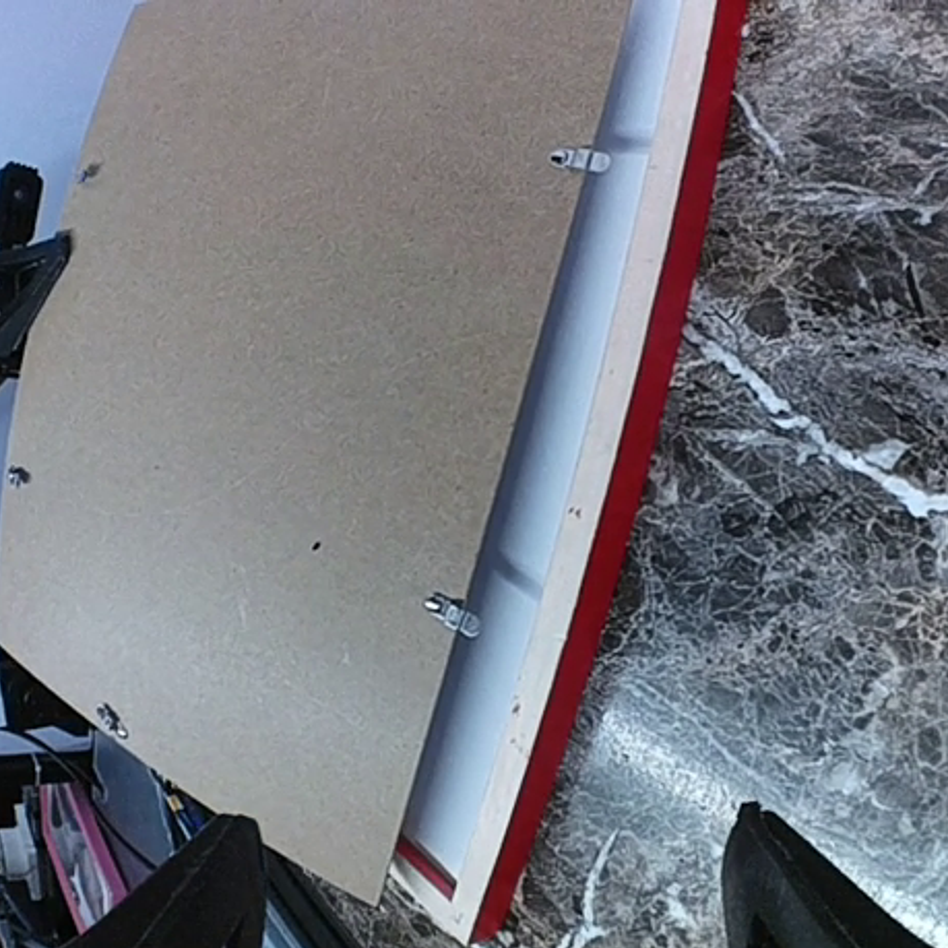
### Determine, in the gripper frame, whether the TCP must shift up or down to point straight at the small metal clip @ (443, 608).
down

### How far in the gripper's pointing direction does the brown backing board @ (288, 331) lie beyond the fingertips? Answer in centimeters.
21.1 cm

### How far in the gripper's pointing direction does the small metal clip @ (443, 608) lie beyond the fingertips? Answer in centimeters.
14.7 cm

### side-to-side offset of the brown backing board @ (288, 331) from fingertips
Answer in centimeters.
8.3 cm left

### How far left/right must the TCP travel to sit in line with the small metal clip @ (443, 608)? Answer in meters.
0.018 m left

